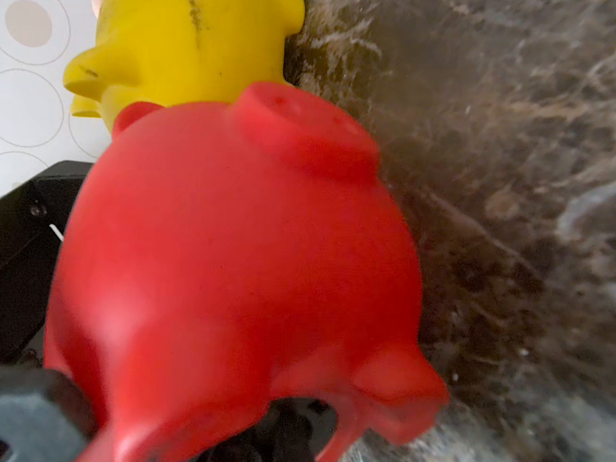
Do you know how far the fingertips are from the yellow piggy bank at x=197, y=23?
A. 6.0 inches
B. 11.1 inches
Answer: A
Do you know how far the fingertips are from the red piggy bank at x=238, y=279?
A. 3.5 inches
B. 1.9 inches
Answer: B
